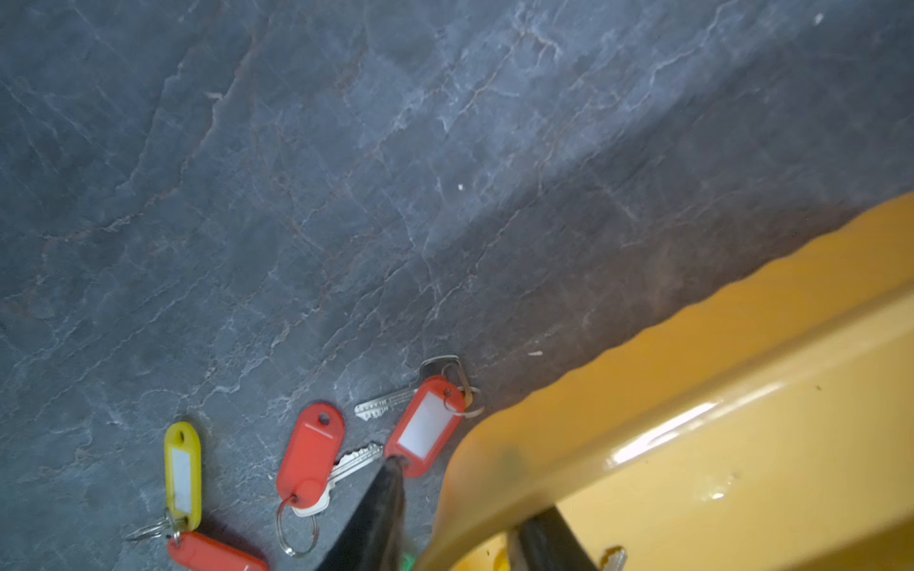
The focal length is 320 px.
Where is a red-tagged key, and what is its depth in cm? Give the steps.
Location: (426, 427)
Edges: (407, 458), (452, 384)
Span in pixels = sqrt((452 - 407)^2 + (458 - 384)^2) = 87 px
Physical span ≈ 3.8 cm
Depth = focal length * physical span / span in pixels = 320 * 3.8 / 87 = 14.0 cm
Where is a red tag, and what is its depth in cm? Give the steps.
Location: (315, 441)
Edges: (295, 496), (330, 405)
Span in pixels = sqrt((330 - 295)^2 + (496 - 405)^2) = 97 px
Physical span ≈ 4.4 cm
Depth = focal length * physical span / span in pixels = 320 * 4.4 / 97 = 14.5 cm
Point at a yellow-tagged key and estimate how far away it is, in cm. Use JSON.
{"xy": [182, 441], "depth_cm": 15.0}
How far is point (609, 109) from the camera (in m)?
0.122
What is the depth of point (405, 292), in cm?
13.6
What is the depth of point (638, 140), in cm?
12.2
